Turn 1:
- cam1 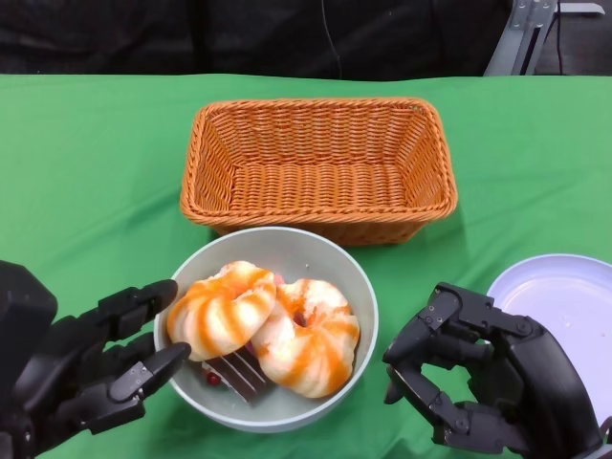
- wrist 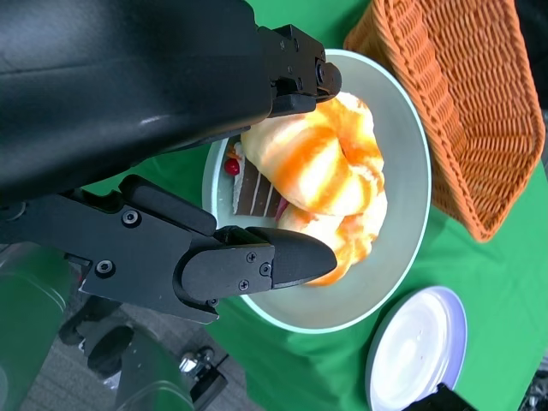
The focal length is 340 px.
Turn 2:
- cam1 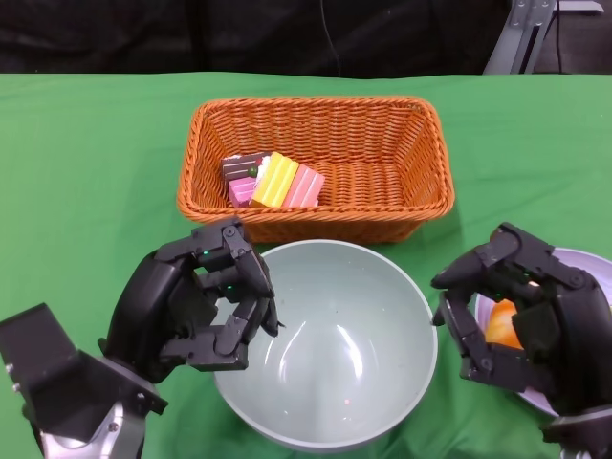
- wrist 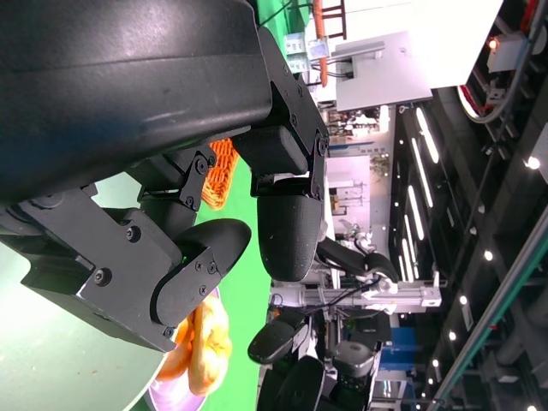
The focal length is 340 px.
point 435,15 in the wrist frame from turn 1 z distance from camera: 37.5 cm
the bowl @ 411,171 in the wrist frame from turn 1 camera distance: 29.6 cm
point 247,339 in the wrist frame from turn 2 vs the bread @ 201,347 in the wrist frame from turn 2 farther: Point 247,339 in the wrist frame from turn 2
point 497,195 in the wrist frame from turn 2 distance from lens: 434.4 cm
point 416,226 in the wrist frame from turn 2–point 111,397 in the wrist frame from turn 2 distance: 638.5 cm
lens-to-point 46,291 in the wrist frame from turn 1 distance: 37.0 cm
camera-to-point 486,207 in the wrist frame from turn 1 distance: 38.6 cm
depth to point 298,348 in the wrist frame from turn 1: 35.4 cm
